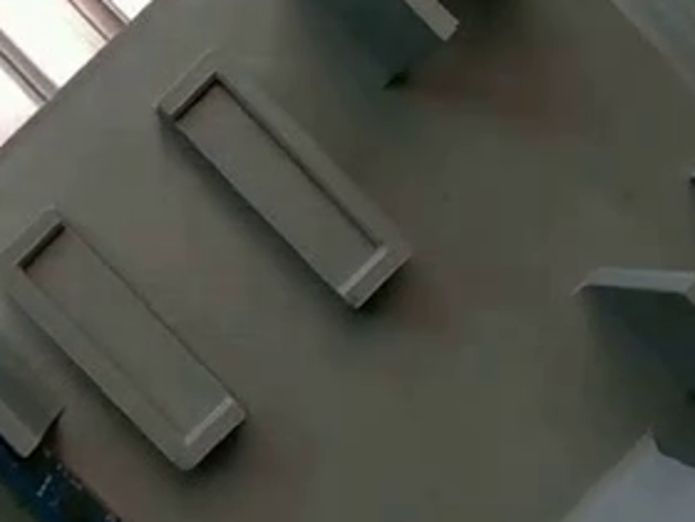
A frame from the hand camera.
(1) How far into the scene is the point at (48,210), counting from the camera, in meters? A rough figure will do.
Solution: 0.19 meters.
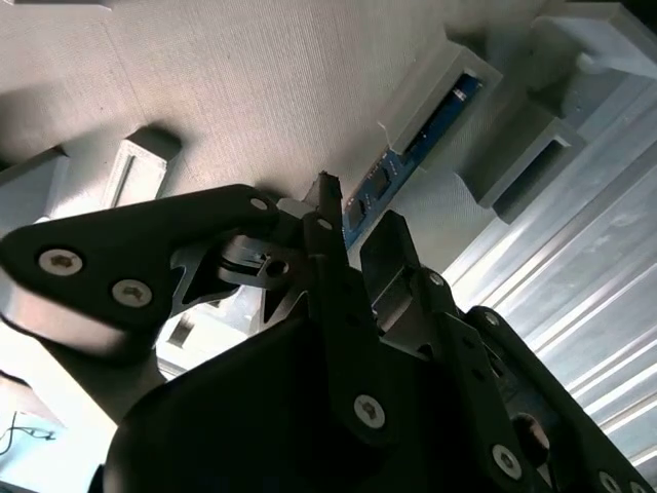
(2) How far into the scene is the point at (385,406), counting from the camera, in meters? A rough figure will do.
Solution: 0.07 meters.
